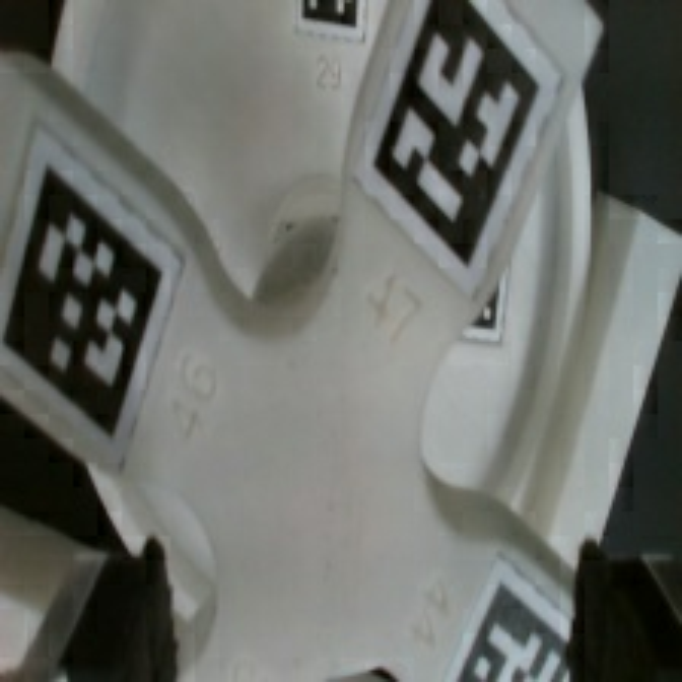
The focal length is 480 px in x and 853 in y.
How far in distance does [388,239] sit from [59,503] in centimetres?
18.7

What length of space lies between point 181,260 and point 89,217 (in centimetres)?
1.7

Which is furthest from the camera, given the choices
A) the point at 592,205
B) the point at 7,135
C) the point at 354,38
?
the point at 592,205

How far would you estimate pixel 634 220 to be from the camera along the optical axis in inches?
7.27

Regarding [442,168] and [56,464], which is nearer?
[442,168]

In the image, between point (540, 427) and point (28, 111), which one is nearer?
point (28, 111)

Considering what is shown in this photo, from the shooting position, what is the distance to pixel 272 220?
184 millimetres

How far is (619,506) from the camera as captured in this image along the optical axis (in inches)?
8.71

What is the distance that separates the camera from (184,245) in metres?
0.087

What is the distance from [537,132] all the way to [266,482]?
6.3 centimetres

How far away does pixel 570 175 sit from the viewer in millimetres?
191

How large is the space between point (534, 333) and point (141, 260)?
0.164m

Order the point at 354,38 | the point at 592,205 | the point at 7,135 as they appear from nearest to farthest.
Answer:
the point at 7,135
the point at 354,38
the point at 592,205

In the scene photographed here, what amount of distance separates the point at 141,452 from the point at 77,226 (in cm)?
2.6

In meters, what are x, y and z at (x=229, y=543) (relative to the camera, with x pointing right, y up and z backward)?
(-0.023, -0.023, -0.095)

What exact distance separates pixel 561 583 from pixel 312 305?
0.065 m

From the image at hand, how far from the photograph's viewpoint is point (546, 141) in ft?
0.293

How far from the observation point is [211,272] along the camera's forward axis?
3.54 inches

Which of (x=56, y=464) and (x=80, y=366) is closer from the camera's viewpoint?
(x=80, y=366)

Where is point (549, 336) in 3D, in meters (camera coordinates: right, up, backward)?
(0.085, 0.000, -0.201)

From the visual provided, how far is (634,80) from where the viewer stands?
0.642 feet

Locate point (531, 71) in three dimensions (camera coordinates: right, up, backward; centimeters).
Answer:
(3.4, 2.7, -8.7)

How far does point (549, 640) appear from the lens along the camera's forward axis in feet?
0.346
